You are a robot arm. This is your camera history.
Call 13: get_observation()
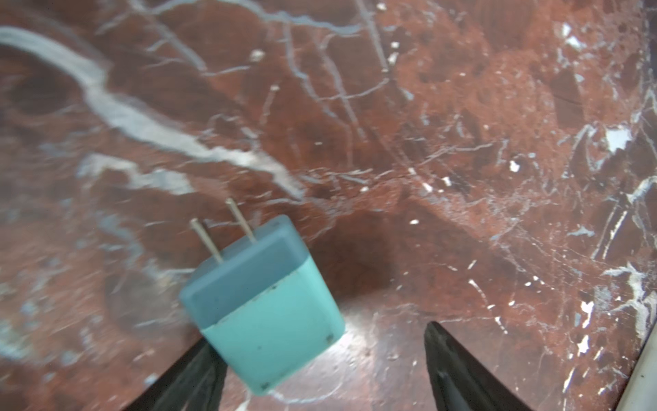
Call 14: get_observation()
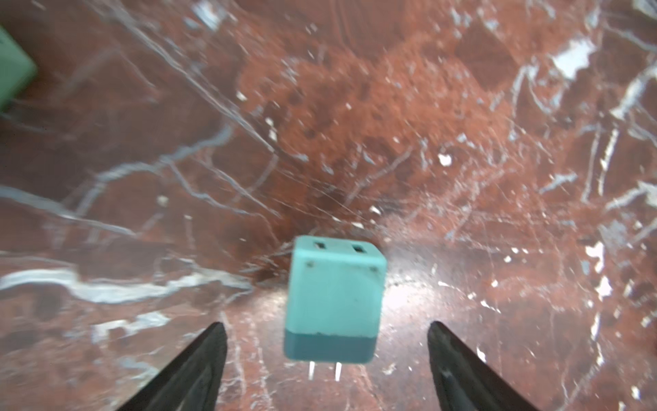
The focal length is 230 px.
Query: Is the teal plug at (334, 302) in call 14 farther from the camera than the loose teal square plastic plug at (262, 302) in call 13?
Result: yes
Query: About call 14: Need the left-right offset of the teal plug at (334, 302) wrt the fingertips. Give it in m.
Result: 0.004 m right
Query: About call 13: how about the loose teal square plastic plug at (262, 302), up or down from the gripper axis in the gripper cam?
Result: up
